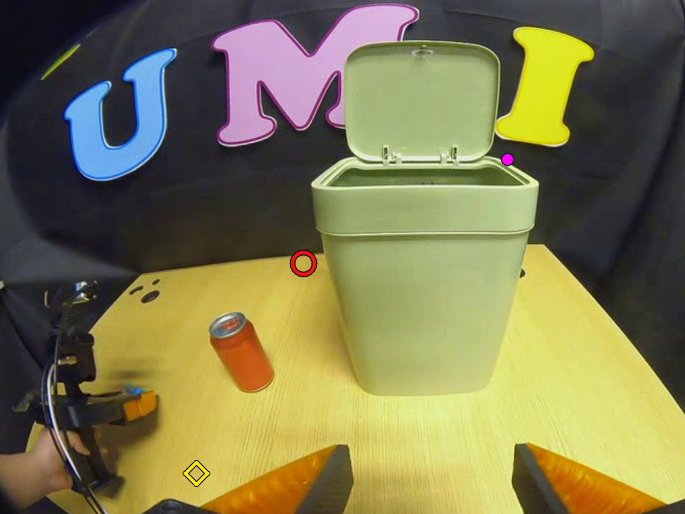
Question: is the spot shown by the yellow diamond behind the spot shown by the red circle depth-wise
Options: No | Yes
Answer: No

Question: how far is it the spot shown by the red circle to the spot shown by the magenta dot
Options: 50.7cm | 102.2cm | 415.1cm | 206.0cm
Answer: 50.7cm

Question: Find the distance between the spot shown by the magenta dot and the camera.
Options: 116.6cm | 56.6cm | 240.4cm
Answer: 56.6cm

